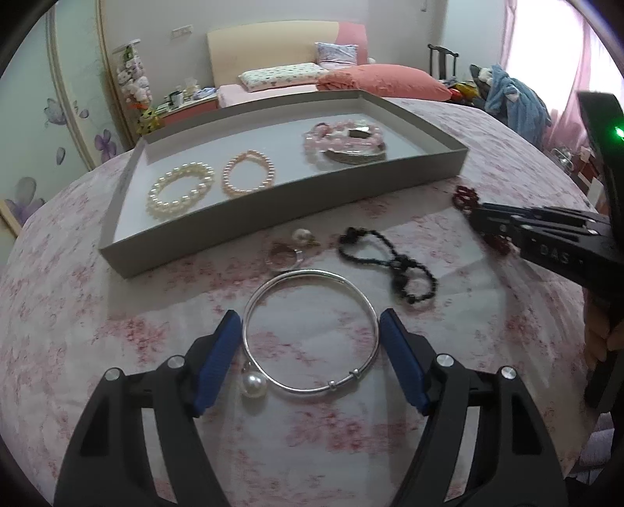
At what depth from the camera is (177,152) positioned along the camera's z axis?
0.807 ft

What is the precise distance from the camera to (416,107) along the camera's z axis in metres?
0.362

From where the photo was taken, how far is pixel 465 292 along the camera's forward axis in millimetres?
130

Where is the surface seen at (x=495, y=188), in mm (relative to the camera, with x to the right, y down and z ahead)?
(208, -74, 203)

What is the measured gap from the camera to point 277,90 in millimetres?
1361

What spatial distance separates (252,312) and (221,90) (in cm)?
201.5

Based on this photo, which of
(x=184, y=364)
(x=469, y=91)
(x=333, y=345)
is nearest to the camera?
(x=184, y=364)

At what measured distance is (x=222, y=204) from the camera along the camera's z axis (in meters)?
0.130

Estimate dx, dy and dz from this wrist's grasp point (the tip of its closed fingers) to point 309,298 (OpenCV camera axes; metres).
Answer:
(-0.001, -0.010, 0.001)

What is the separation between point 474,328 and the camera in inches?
4.51

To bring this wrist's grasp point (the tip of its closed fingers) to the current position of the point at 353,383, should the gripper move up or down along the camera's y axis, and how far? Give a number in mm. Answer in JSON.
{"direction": "down", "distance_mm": 27}

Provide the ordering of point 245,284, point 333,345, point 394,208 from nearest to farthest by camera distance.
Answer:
point 333,345 → point 245,284 → point 394,208

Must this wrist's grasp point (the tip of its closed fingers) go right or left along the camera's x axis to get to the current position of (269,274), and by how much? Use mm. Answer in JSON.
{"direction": "left", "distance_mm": 24}

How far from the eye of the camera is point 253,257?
5.86 inches

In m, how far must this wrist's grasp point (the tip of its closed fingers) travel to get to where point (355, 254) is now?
0.048

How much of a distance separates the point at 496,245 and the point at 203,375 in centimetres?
20.9

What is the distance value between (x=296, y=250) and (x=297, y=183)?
0.136ft

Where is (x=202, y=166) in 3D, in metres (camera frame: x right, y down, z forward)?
(-0.105, -0.085, 0.205)

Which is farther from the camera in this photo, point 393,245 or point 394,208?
point 394,208

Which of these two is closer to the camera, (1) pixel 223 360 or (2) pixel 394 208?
(1) pixel 223 360

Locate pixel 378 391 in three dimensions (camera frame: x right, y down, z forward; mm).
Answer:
(32, 66, 99)

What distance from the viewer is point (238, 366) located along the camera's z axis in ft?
0.351

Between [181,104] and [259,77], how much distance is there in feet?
2.062

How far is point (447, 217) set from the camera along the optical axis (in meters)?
0.171

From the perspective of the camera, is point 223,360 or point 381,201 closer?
point 223,360

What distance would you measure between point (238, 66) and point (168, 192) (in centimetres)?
203.2

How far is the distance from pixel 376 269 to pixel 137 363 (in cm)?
15.7
